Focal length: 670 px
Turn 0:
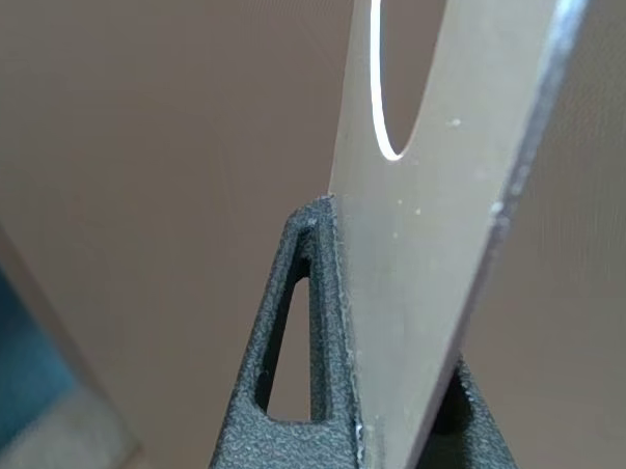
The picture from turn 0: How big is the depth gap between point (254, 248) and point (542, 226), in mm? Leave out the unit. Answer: 150
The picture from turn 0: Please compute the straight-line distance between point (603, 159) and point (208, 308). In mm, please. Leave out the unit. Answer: 340
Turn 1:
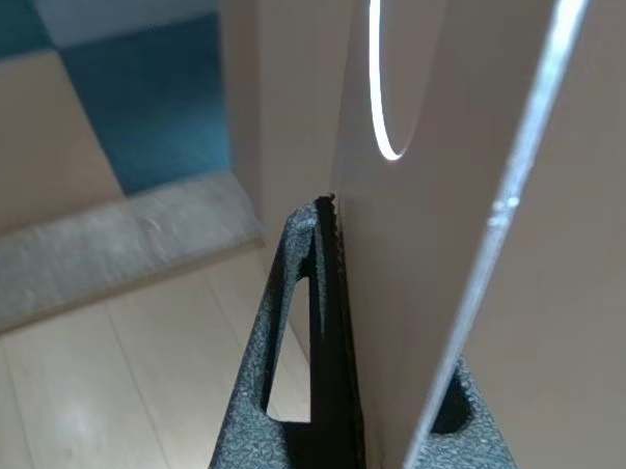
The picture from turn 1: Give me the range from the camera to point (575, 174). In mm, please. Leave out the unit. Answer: 431
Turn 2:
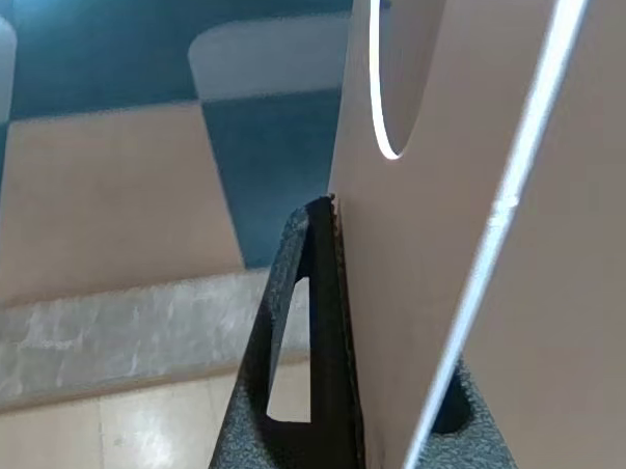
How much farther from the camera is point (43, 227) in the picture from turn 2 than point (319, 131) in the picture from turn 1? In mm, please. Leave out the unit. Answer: 608
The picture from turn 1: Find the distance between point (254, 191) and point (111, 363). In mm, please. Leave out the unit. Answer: 436
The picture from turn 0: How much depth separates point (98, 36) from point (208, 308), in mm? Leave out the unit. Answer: 139
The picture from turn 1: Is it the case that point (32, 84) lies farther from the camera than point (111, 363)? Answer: Yes.
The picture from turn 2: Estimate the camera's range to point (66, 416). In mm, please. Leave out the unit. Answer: 1131
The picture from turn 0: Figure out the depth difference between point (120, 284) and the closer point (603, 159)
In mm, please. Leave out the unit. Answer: 400
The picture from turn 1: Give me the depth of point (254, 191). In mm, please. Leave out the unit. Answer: 1346
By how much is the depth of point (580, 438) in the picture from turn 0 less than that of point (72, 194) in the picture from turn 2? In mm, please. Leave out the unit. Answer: 1250
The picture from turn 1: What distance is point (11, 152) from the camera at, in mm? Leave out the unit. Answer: 1525
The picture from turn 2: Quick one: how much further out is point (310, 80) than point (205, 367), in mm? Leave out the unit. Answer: 695
